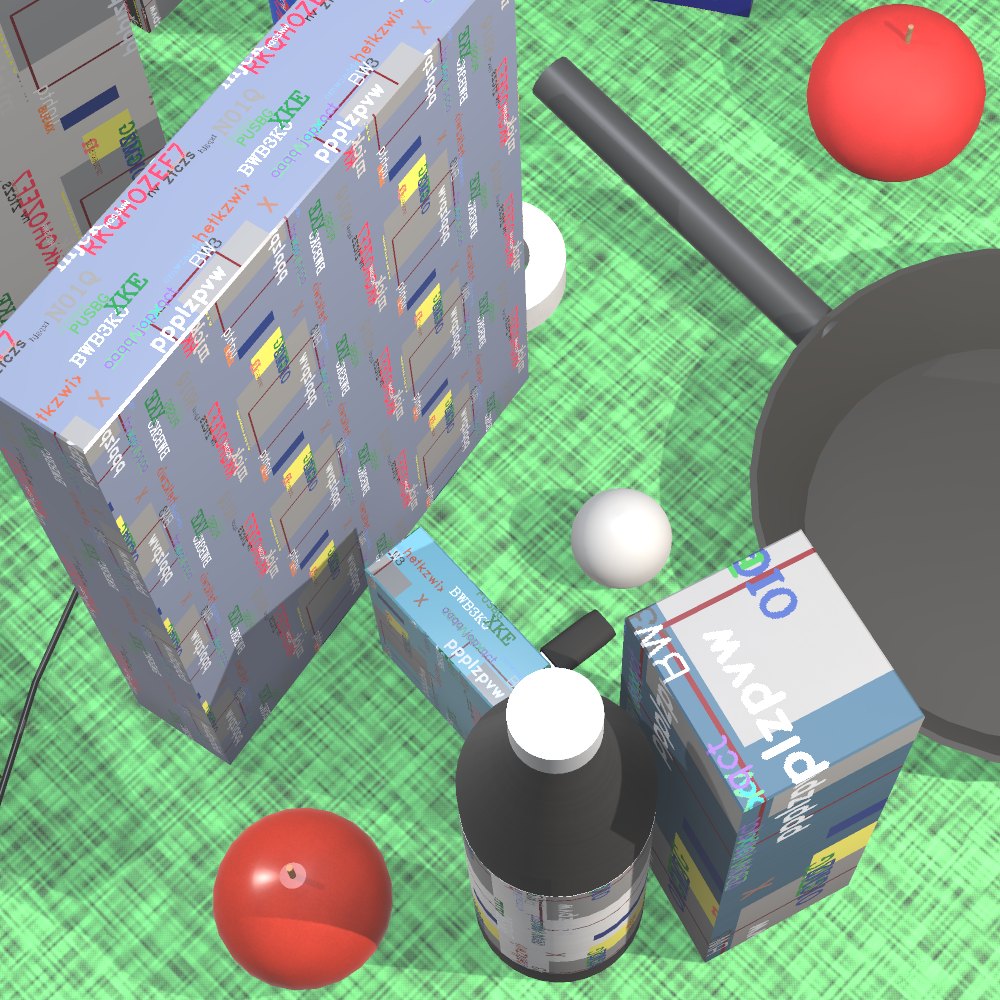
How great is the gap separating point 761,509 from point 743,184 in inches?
7.74

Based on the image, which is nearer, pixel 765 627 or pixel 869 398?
pixel 765 627

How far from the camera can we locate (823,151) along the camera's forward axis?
0.964 meters

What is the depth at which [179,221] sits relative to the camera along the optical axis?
2.035ft

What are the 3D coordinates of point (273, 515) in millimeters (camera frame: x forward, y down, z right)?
(736, 6, -82)

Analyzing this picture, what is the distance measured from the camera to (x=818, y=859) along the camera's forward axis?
28.96 inches

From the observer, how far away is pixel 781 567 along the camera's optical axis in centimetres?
65.5

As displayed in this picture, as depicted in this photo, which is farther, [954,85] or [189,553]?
[954,85]

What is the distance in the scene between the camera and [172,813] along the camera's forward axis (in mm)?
830

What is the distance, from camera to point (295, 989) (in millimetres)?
767

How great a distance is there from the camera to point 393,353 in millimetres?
755

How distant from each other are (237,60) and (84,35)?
7.90 inches

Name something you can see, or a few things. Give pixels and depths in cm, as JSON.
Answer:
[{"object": "bottle", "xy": [557, 826], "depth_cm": 64.6}, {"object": "box", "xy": [762, 739], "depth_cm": 63.0}]

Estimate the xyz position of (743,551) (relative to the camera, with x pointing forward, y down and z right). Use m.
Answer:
(0.874, 0.022, 0.105)

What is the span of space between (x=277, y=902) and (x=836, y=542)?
11.37 inches

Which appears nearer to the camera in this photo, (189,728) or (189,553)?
(189,553)

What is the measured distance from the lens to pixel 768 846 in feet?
2.219

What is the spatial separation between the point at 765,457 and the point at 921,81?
18.9 centimetres
